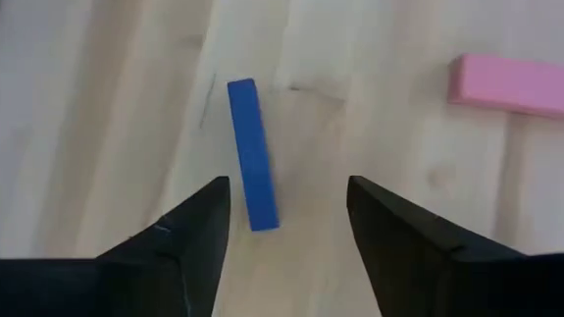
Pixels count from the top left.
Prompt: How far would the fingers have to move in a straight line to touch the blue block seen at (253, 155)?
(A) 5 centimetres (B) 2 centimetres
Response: A

